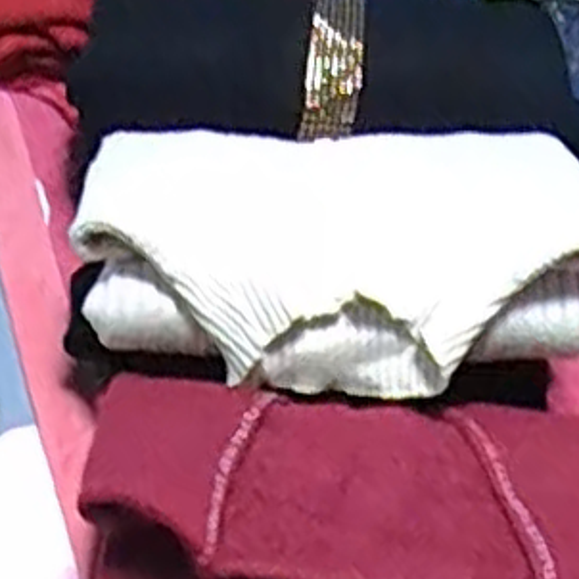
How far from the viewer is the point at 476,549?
0.539 metres

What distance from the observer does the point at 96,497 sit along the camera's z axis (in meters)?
0.494

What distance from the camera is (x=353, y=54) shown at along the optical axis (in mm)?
690

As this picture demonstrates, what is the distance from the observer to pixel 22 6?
863 mm

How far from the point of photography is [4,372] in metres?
0.648

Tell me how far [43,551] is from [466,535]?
0.196 metres

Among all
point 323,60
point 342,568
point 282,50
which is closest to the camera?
point 342,568

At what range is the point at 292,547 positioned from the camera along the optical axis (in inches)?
20.63

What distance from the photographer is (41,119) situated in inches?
31.42

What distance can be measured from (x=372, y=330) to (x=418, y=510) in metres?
0.090

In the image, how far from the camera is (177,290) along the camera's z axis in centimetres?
57.8

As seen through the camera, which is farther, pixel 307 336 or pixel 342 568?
pixel 307 336

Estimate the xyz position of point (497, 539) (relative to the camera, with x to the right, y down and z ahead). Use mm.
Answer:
(91, 109, 542)

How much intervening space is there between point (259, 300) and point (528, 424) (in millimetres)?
141

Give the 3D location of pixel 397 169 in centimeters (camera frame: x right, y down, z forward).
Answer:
(5.9, -6.6, 65.1)

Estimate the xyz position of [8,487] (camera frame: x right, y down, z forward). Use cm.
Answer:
(-14.1, 9.9, 59.5)

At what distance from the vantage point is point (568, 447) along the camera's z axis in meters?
0.573

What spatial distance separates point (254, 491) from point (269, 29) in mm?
388

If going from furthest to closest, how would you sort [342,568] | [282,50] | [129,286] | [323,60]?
[282,50], [323,60], [129,286], [342,568]

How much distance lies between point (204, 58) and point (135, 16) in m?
0.061

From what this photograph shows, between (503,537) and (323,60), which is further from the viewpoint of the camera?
(323,60)

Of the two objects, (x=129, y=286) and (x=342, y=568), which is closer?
(x=342, y=568)

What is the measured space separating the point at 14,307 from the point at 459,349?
26.6cm
